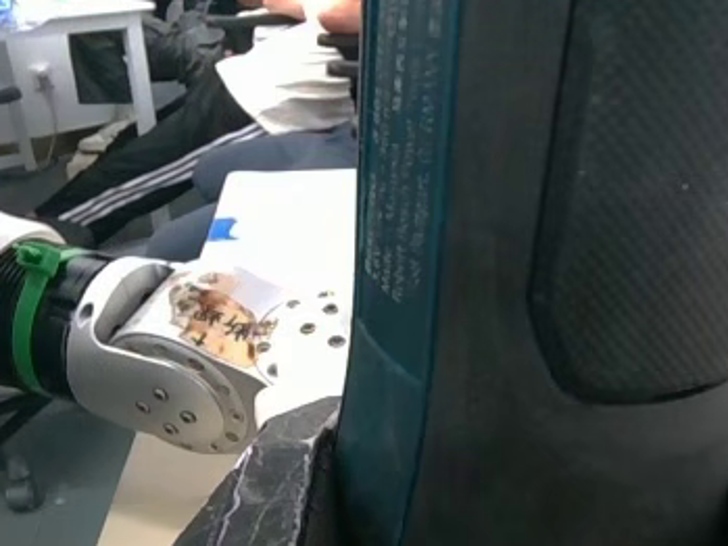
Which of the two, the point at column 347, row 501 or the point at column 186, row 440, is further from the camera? the point at column 186, row 440
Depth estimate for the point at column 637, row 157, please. approximately 5.5 centimeters
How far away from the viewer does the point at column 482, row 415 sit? approximately 6.2 centimeters
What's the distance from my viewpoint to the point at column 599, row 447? approximately 6.1 centimeters
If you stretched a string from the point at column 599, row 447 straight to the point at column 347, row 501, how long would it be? approximately 2.5 centimeters
